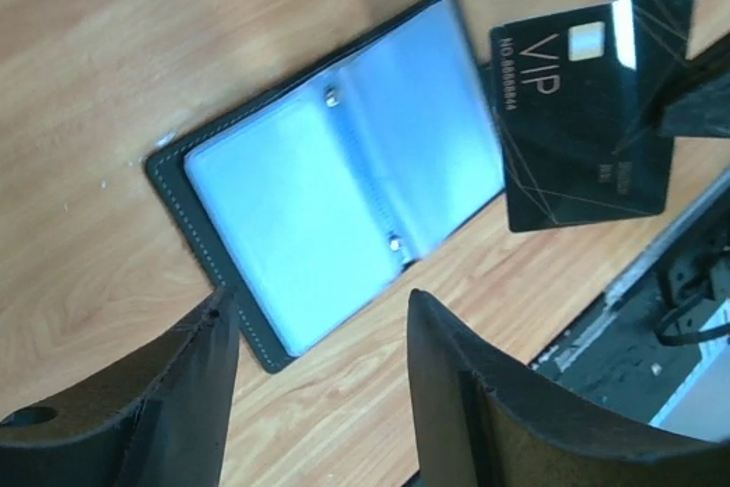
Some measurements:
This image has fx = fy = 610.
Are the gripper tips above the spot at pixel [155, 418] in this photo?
yes
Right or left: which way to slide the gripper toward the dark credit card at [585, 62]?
right
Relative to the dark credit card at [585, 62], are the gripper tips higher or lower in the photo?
lower
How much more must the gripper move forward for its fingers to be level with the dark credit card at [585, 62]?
64 millimeters
